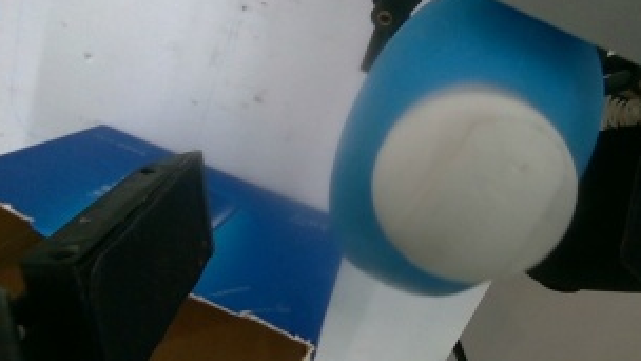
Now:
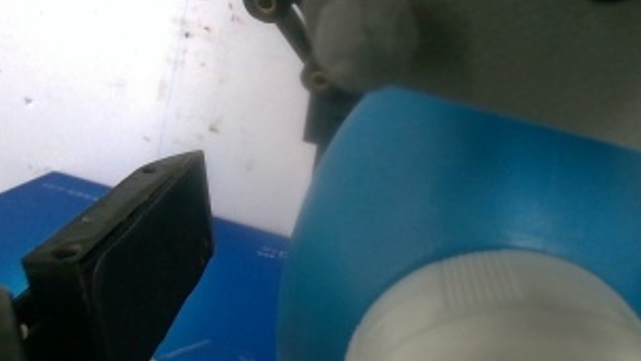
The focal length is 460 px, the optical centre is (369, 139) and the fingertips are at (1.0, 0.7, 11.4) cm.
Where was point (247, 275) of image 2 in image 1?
[282, 237]
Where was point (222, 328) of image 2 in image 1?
[259, 278]
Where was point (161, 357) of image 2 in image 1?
[208, 295]
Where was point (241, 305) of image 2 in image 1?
[277, 261]
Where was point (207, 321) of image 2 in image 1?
[246, 270]
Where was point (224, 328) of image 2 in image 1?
[261, 278]
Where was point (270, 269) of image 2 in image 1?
[302, 234]
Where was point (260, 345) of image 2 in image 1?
[294, 296]
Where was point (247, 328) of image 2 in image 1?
[283, 281]
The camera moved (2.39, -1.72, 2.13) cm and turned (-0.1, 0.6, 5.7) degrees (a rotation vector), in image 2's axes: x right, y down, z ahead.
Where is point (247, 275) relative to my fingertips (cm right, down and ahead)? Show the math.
In image 1: (282, 237)
Lens distortion: small
Corrected for the turn = (282, 237) rotated by (0.1, -0.6, -5.7) degrees = (287, 245)
Shift in x = 287 - 247 = 40 px
Pixels from centre = 287 - 369 = -82 px
Depth = (focal length · move right - pixels from centre · move ahead) / shift = (460 · 2.39 - (-82) · 2.13) / 40 = (1099.4 - (-174.66)) / 40 = 1274.06 / 40 = 31.9 cm
Right of the camera = (x - centre x) · depth / focal length = (247 - 369) · 31.9 / 460 = -8.5 cm
Down from the camera = (y - centre y) · depth / focal length = (275 - 139) · 31.9 / 460 = 9.4 cm
Offset = (right, down, depth) - fingertips = (-8.5, 9.4, 31.9) - (1.0, 0.7, 11.4) = (-9.5, 8.7, 20.5) cm
Between the fingers? no
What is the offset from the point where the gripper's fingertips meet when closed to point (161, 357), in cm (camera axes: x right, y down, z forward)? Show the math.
In image 1: (208, 295)
Lens distortion: small
Corrected for the turn = (208, 295) rotated by (0.1, -0.6, -5.7) degrees = (219, 310)
Shift in x = 219 - 161 = 58 px
Pixels from centre = 219 - 369 = -150 px
Depth = (focal length · move right - pixels from centre · move ahead) / shift = (460 · 2.39 - (-150) · 2.13) / 58 = (1099.4 - (-319.5)) / 58 = 1418.9 / 58 = 24.5 cm
Right of the camera ≈ -11.2 cm
Down from the camera ≈ 11.7 cm
Offset = (right, down, depth) - fingertips = (-11.2, 11.7, 24.5) - (1.0, 0.7, 11.4) = (-12.2, 11.0, 13.1) cm
Between the fingers? no
